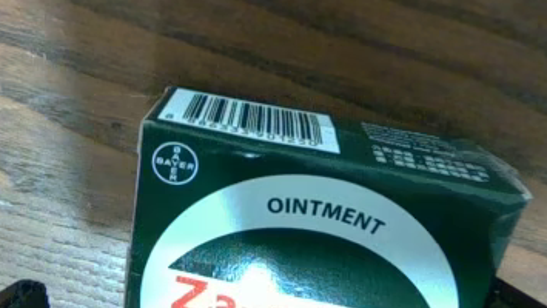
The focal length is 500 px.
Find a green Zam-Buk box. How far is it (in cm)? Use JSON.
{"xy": [322, 231], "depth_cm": 8.0}
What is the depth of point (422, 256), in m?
0.081
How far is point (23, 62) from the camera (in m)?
0.105
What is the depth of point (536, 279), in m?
0.112
